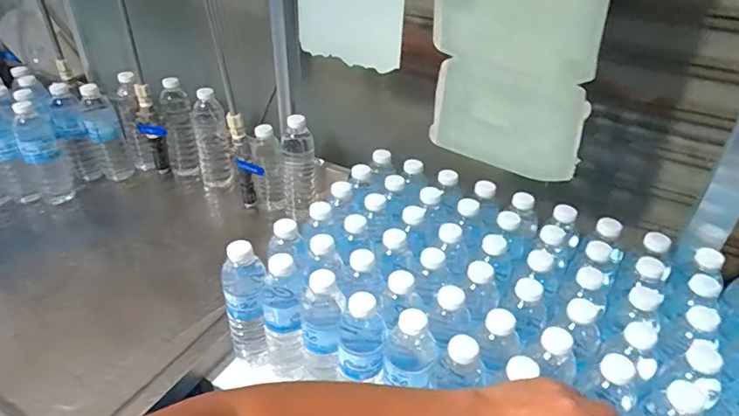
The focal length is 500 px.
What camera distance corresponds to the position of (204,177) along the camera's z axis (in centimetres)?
107.6

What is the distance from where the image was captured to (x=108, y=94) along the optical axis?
1123mm

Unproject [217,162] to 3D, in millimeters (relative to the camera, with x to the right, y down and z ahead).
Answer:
(-324, -96, 1057)

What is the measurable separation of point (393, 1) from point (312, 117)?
0.324m

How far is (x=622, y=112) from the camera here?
42.15 inches

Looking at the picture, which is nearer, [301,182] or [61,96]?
[301,182]

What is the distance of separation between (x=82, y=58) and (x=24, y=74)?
0.385 metres

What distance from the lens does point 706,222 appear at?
67.0 centimetres

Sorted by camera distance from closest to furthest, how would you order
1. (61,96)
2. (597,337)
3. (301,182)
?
1. (597,337)
2. (301,182)
3. (61,96)

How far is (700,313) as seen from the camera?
0.568 m

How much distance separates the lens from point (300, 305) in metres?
0.648

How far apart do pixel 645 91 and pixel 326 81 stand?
2.199 ft

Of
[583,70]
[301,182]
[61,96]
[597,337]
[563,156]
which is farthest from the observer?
[61,96]

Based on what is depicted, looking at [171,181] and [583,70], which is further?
[171,181]

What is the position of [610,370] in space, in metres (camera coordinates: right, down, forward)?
(0.246, 0.165, 0.508)

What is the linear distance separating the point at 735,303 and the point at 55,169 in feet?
3.912

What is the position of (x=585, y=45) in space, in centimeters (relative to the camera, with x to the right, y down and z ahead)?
(28.3, -21.3, 65.1)

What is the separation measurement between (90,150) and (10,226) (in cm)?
22.1

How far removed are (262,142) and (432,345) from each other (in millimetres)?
521

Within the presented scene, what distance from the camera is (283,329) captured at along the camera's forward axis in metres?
0.661

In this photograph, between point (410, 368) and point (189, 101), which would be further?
point (189, 101)

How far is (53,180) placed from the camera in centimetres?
102.3

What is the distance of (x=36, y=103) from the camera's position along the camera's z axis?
3.223 feet
